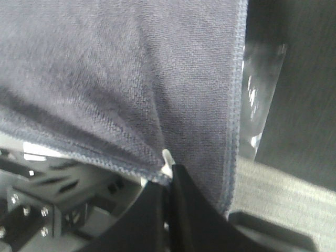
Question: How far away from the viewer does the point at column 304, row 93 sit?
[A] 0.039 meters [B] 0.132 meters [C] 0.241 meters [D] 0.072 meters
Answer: [C] 0.241 meters

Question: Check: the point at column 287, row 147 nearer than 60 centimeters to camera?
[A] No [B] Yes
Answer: [B] Yes

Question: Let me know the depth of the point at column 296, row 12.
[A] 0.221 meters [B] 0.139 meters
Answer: [A] 0.221 meters

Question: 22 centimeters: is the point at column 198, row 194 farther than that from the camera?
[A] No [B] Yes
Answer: [A] No

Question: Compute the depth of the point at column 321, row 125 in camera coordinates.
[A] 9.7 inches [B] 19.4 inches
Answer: [A] 9.7 inches

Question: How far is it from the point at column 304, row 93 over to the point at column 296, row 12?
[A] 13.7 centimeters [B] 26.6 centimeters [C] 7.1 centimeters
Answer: [C] 7.1 centimeters

